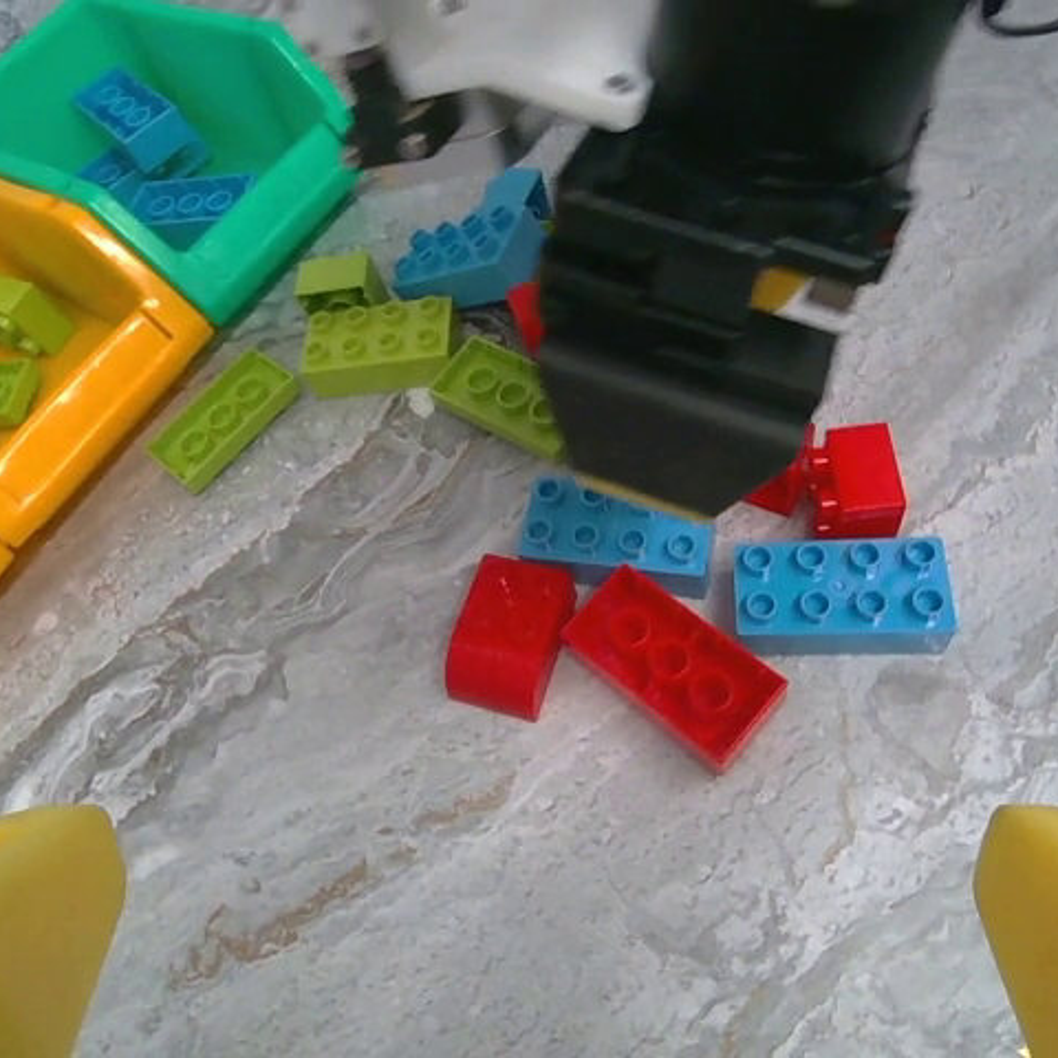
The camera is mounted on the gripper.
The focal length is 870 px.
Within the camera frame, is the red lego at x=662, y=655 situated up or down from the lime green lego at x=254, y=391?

down

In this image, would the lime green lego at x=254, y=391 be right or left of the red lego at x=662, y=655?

left

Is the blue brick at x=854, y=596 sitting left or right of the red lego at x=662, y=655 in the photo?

right

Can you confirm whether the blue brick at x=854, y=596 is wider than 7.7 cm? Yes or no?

no

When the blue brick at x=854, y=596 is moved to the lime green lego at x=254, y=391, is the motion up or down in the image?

up

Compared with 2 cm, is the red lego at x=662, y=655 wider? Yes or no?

yes

